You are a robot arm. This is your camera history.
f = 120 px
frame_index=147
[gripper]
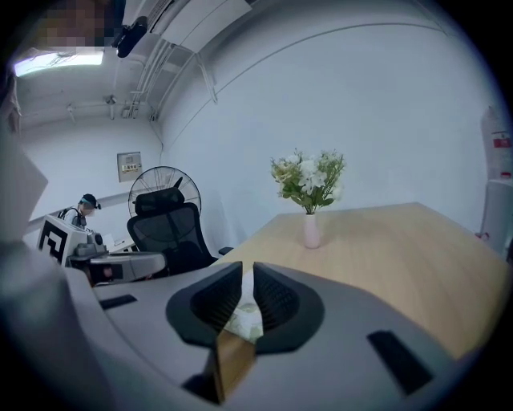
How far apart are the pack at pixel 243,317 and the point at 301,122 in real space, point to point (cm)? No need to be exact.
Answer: 98
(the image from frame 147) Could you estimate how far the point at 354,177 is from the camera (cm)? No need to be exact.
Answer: 60
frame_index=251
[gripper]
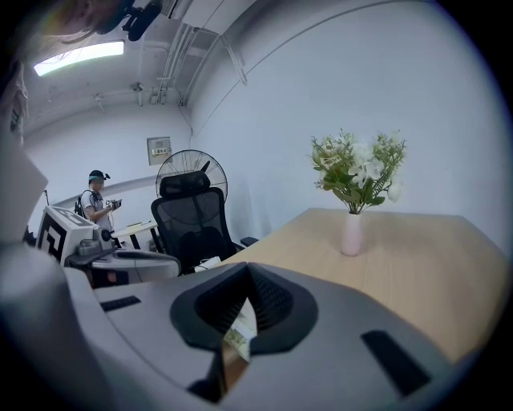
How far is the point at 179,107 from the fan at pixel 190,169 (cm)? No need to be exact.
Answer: 217
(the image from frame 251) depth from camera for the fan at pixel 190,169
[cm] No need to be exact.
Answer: 109
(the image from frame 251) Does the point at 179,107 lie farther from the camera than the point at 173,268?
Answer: Yes.
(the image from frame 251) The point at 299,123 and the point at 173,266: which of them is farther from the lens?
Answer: point at 299,123
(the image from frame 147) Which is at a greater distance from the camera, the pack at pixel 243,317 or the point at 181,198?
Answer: point at 181,198
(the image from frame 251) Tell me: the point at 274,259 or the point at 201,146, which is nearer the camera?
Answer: point at 274,259
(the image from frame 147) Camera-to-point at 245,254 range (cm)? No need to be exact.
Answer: 46
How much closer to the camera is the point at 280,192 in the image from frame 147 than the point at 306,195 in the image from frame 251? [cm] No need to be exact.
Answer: 36
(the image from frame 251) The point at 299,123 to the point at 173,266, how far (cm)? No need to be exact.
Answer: 97
